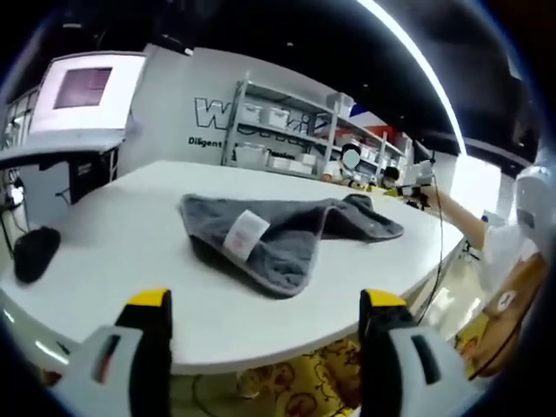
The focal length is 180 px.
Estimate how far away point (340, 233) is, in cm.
35.9
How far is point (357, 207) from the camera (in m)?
0.561
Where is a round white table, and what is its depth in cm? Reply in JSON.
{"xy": [122, 217], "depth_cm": 23.6}
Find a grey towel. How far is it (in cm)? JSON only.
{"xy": [287, 229], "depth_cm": 31.4}
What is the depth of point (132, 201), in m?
0.313
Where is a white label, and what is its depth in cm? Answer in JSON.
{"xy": [243, 234], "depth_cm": 17.4}
